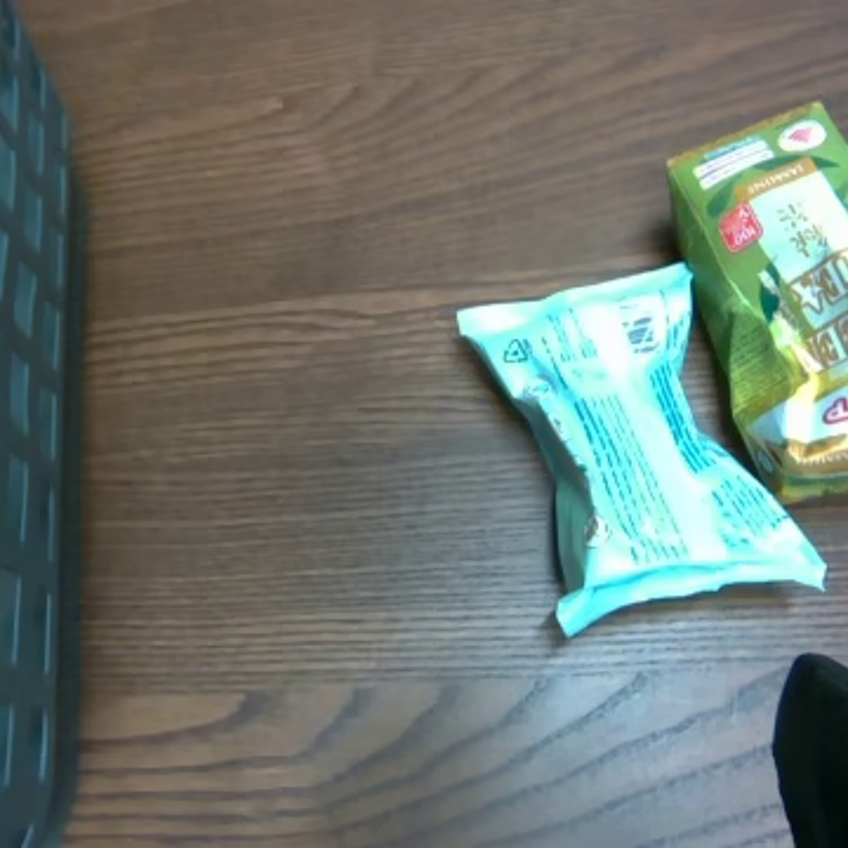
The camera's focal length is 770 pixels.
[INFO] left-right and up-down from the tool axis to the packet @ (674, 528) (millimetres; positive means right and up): [97, -60]
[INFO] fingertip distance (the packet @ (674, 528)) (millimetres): 170
